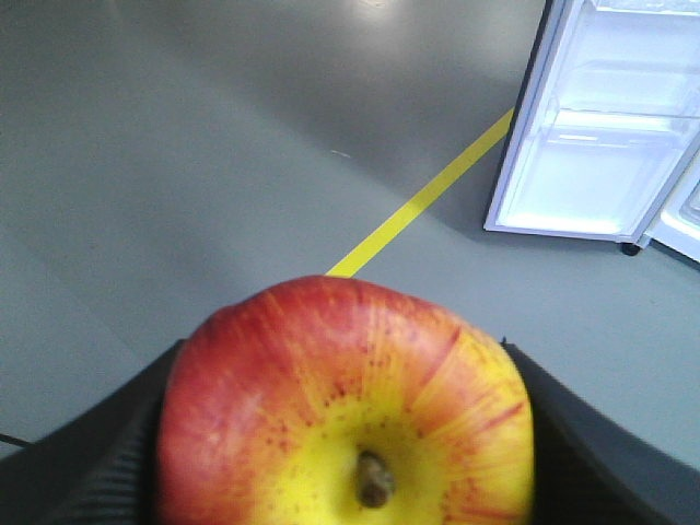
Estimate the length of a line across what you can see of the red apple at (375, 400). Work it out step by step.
Real size: about 6.1 cm
Endpoints: (164, 400), (527, 400)
Apparent size = 527 - 164 = 363 px
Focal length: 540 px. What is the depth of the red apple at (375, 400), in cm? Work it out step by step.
Distance from the camera = focal length * real size / apparent size = 540 * 6.1 / 363 = 9.1 cm
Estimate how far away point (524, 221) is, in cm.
136.3
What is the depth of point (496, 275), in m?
1.39
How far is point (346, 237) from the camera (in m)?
1.47
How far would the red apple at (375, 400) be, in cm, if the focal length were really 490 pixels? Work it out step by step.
Distance from the camera = focal length * real size / apparent size = 490 * 6.1 / 363 = 8.2 cm
